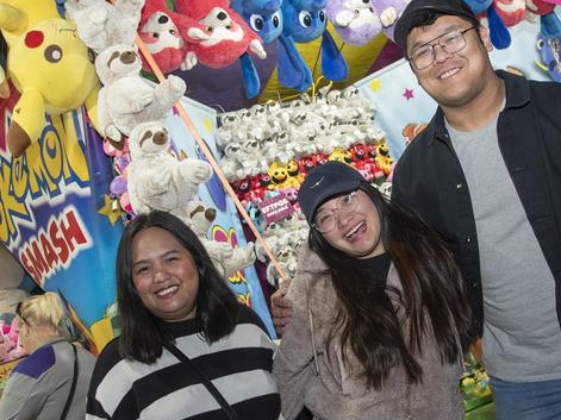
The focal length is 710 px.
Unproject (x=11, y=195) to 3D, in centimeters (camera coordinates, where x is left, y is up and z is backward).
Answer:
(154, 8, -412)

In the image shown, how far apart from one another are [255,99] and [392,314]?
9.31 feet

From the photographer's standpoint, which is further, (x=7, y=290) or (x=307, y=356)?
(x=7, y=290)

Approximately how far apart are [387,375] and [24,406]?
4.24ft

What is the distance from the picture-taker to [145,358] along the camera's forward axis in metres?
1.62

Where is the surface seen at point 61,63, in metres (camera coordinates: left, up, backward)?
(0.79, 0.53, -2.61)

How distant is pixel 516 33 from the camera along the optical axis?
15.3 ft

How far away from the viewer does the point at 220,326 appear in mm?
1742

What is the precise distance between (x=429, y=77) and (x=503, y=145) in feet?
0.76

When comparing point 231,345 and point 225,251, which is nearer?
point 231,345

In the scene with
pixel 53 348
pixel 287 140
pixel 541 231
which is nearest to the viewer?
pixel 541 231

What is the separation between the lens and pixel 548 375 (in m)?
1.60

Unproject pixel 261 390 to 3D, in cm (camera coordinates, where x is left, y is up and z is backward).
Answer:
(5, -43, -170)

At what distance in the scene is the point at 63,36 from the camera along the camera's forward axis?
8.70ft

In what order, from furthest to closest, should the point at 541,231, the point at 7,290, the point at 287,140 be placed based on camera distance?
1. the point at 7,290
2. the point at 287,140
3. the point at 541,231

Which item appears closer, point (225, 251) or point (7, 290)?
point (225, 251)

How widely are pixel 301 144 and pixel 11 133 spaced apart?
1810 millimetres

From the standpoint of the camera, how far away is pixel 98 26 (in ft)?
8.20

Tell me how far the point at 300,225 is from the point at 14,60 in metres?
1.75

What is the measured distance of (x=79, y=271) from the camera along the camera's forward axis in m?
2.93

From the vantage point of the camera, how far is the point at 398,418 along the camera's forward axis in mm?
1604

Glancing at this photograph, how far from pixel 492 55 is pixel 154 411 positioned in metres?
3.63

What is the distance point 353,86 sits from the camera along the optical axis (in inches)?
176
